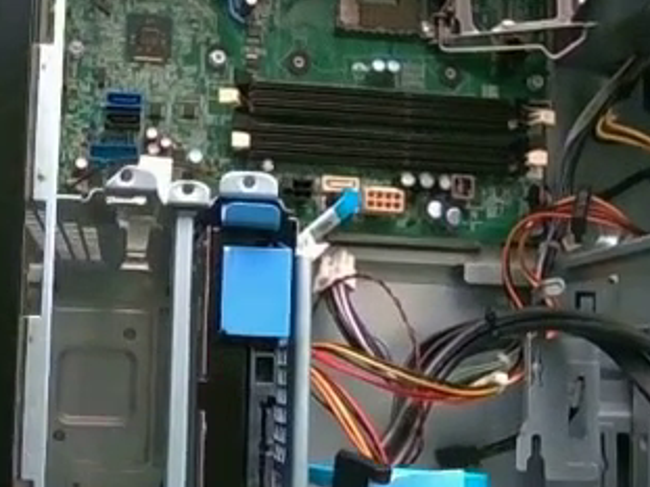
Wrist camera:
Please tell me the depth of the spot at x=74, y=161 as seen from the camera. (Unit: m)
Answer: Approximately 0.372 metres.
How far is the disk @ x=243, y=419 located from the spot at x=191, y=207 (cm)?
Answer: They're about 6.4 centimetres apart.
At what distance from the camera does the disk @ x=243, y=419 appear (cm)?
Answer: Somewhere near 24.0 centimetres.
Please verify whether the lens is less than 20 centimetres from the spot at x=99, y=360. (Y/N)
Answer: N
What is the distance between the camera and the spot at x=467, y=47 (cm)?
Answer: It's about 42.5 centimetres away.
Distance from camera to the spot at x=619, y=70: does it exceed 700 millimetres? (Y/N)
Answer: N
